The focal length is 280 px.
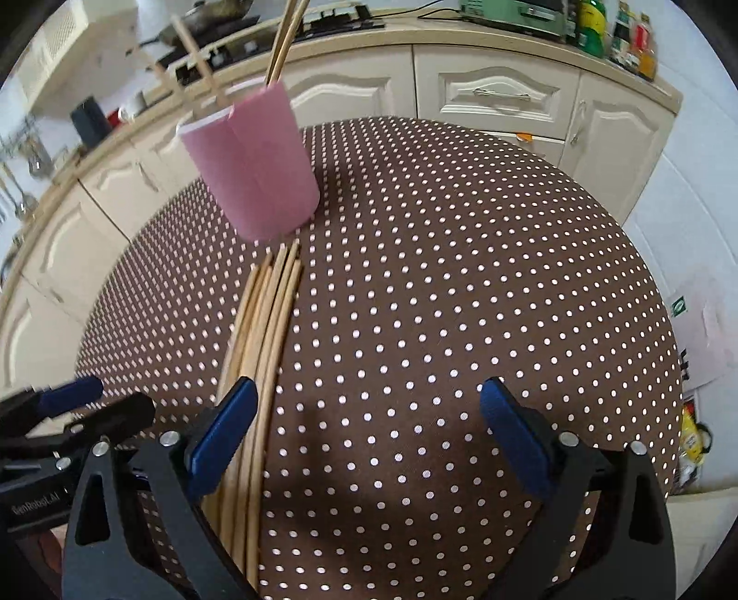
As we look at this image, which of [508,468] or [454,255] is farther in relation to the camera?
[454,255]

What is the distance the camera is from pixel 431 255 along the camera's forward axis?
0.177 m

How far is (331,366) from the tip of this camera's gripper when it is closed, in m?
0.029

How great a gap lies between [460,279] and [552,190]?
13.6cm

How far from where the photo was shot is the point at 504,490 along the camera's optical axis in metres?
0.104

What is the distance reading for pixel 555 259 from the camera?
0.531 ft

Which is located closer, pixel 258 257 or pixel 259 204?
pixel 259 204

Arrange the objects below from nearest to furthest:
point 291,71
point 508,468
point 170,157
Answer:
point 508,468, point 291,71, point 170,157

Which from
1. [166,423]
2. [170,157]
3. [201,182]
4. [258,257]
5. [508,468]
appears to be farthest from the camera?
[170,157]

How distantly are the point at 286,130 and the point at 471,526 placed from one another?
0.809 ft

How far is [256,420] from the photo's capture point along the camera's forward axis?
0.445 feet

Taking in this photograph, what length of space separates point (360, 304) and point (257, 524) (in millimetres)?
141

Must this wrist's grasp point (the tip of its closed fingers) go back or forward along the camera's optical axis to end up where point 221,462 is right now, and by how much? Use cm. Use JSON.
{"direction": "back", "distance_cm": 5.5}

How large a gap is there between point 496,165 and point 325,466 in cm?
26.4

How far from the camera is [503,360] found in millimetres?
137

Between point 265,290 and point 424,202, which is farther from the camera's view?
point 424,202

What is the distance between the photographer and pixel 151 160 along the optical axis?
580 mm

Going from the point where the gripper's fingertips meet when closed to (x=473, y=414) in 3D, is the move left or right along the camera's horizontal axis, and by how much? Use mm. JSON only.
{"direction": "right", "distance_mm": 51}

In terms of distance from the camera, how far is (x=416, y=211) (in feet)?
0.650

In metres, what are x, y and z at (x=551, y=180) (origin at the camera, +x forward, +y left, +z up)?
(0.201, -0.166, 0.109)

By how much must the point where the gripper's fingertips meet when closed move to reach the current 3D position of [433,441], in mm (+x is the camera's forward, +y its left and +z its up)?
(-6, -31, -32)

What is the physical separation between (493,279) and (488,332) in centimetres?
3.6

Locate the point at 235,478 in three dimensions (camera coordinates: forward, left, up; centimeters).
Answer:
(11.9, 7.2, -9.6)

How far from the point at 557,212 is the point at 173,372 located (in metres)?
0.312

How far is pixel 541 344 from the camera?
0.137 meters

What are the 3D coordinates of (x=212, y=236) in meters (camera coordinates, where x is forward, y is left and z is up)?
(0.223, 0.139, 0.058)

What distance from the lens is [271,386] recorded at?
145mm
